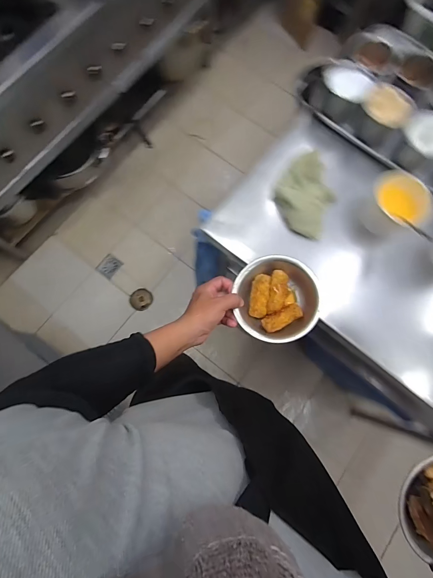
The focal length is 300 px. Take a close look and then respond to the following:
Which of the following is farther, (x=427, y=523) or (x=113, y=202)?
(x=113, y=202)

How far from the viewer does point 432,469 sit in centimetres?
42.1

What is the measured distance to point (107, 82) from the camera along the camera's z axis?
1.124 m

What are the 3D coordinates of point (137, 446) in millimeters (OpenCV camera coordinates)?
(-46, 91, 174)

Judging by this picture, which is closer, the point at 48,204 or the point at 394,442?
the point at 394,442

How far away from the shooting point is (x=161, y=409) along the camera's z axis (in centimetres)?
36.4

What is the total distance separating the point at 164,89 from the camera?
64.58 inches

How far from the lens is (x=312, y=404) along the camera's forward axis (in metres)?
1.397

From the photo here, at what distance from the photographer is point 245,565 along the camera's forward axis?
0.336ft

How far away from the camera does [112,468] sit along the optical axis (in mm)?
154

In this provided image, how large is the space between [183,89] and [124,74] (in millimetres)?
636

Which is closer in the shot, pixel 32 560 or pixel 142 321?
pixel 32 560

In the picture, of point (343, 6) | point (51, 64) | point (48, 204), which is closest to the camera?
point (51, 64)

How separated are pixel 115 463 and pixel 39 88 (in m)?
1.157

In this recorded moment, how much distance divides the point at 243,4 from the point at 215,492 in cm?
236.3

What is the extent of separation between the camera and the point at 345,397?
1.343m

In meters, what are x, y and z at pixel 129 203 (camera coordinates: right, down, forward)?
(-0.457, -0.449, 1.574)

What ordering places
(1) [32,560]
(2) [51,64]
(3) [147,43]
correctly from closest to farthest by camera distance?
1. (1) [32,560]
2. (2) [51,64]
3. (3) [147,43]

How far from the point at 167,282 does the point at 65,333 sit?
1.710ft

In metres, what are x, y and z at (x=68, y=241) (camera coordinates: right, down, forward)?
(-0.749, -0.242, 1.525)

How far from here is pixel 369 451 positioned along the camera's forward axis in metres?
1.244

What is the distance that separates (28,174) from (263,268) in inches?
41.82

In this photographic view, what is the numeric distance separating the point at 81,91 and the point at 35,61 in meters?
0.196
